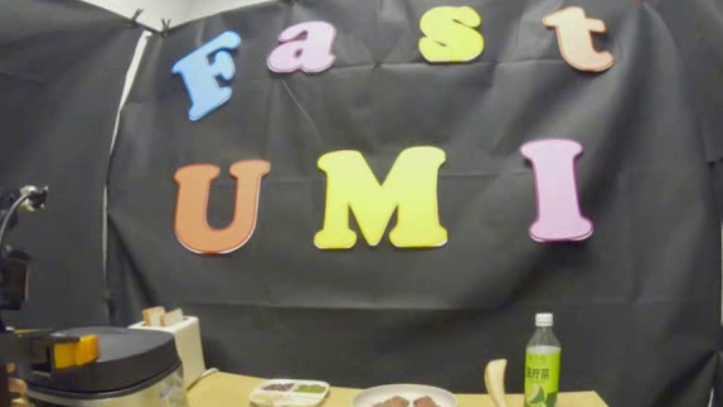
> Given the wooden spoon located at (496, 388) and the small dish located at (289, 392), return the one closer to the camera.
the wooden spoon
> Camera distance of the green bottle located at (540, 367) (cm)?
about 55.4 cm
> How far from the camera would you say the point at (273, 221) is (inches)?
about 42.0 in
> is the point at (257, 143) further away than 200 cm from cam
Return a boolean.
false
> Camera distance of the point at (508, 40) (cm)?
about 102.3 cm
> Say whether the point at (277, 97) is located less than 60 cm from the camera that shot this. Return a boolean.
false
